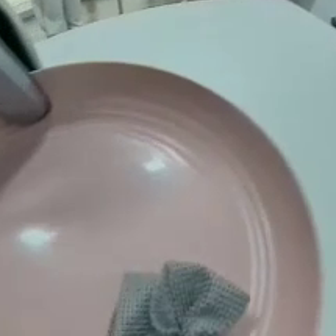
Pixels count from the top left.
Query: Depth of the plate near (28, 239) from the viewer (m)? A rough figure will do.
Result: Looks like 0.13 metres.
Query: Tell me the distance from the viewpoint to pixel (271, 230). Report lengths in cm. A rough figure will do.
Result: The depth is 13 centimetres.
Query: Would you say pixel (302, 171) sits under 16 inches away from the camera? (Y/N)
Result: Y
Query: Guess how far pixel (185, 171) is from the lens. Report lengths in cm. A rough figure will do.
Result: Close to 16 centimetres.
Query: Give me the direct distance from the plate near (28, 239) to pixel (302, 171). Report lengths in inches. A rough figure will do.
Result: Somewhere around 8 inches.
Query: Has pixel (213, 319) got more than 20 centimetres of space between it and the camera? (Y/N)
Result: N
